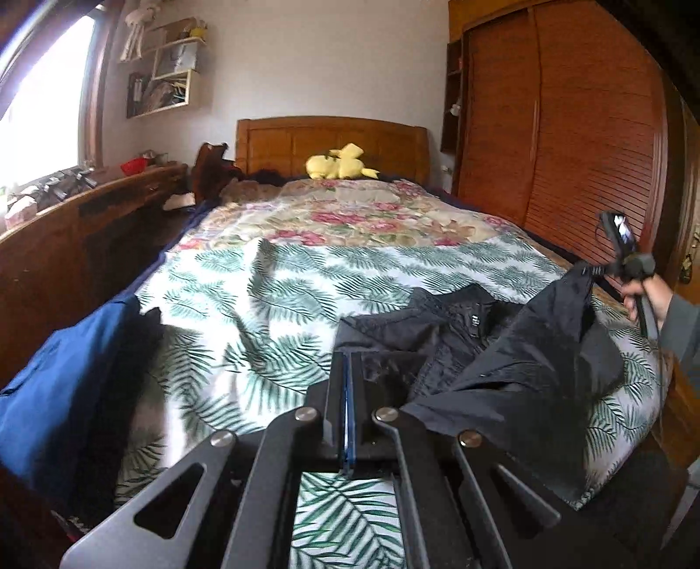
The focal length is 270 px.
Give the pixel coordinates of a leaf-print sheet.
Answer: (271, 315)
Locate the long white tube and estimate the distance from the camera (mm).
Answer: not in frame
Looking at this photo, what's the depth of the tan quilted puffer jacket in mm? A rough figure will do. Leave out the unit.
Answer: can't see any tan quilted puffer jacket
At what distance from the camera does the flowered quilt at (350, 215) appear in mm? A rough figure will do. Leave out the unit.
Answer: 1160
Find the yellow plush toy and give the pixel.
Answer: (339, 163)
please estimate depth for the spot at (408, 127)
In mm, please. A rough figure will do. Leave out the unit.
Answer: 1787
